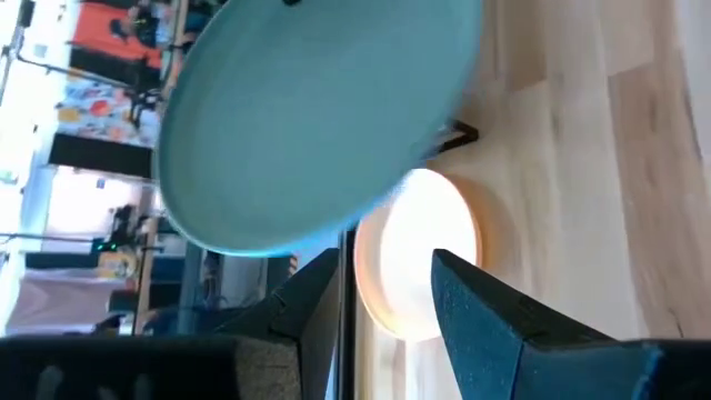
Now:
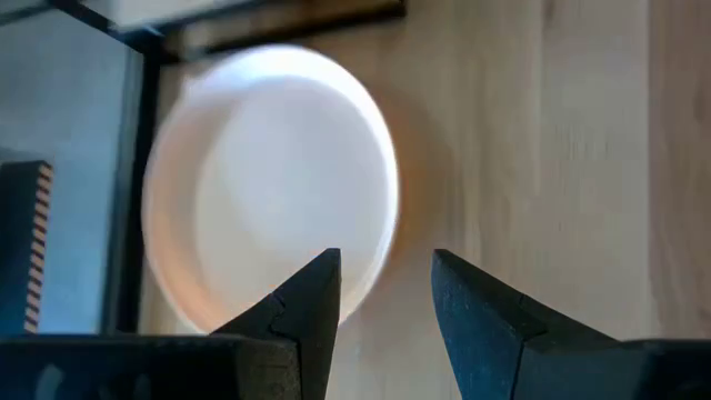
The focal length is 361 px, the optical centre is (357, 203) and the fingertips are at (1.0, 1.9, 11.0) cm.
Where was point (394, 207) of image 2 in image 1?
[476, 255]
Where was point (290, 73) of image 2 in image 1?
[417, 181]
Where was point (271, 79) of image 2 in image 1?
[408, 185]
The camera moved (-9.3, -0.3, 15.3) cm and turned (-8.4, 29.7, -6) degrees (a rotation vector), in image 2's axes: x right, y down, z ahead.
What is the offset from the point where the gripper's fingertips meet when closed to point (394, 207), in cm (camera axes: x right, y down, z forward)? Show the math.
Same point in image 1: (476, 255)
Lens distortion: small
Without the rotation = (476, 255) rotated by (8.4, -29.7, 6) degrees = (281, 202)
Parallax in x = 281 - 394 = -113 px
Pixels from centre = 281 - 357 = -76 px
Depth = (focal length · move right - pixels from centre · move ahead) / parallax = (361 · (-9.3) - (-76) · 15.3) / (-113) = (-3357.3 - (-1162.8)) / (-113) = -2194.5 / (-113) = 19.4 cm
Right of the camera = (x - centre x) · depth / focal length = (394 - 357) · 19.4 / 361 = 2.0 cm
Down from the camera = (y - centre y) · depth / focal length = (207 - 203) · 19.4 / 361 = 0.2 cm
Offset = (right, down, depth) - fingertips = (2.0, 0.2, 19.4) - (1.0, 1.9, 11.0) = (1.0, -1.7, 8.4) cm
Is that point where the fingertips would close? no
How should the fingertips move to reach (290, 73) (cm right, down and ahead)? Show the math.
Same point in image 1: (417, 181)
Lens distortion: small
Without the rotation = (417, 181) rotated by (8.4, -29.7, 6) degrees = (228, 120)
Parallax in x = 228 - 290 = -62 px
Pixels from centre = 228 - 357 = -129 px
Depth = (focal length · move right - pixels from centre · move ahead) / parallax = (361 · (-9.3) - (-129) · 15.3) / (-62) = (-3357.3 - (-1973.7)) / (-62) = -1383.6 / (-62) = 22.3 cm
Right of the camera = (x - centre x) · depth / focal length = (290 - 357) · 22.3 / 361 = -4.1 cm
Down from the camera = (y - centre y) · depth / focal length = (73 - 203) · 22.3 / 361 = -8.0 cm
Offset = (right, down, depth) - fingertips = (-4.1, -8.0, 22.3) - (1.0, 1.9, 11.0) = (-5.1, -9.9, 11.3) cm
Is that point where the fingertips would close? no
